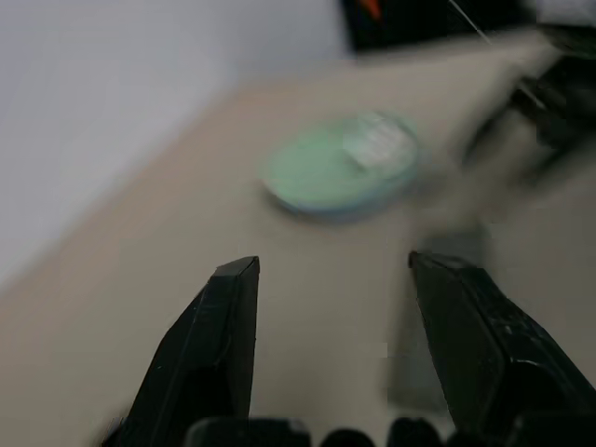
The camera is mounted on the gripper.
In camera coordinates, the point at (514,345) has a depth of 6.2 cm.
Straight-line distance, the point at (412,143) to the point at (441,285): 40.2 cm.
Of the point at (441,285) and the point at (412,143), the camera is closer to the point at (441,285).
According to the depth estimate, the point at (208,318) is 6.8 cm from the camera.
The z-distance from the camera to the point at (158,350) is 6.5 cm.
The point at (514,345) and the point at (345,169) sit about 42.7 cm from each other.
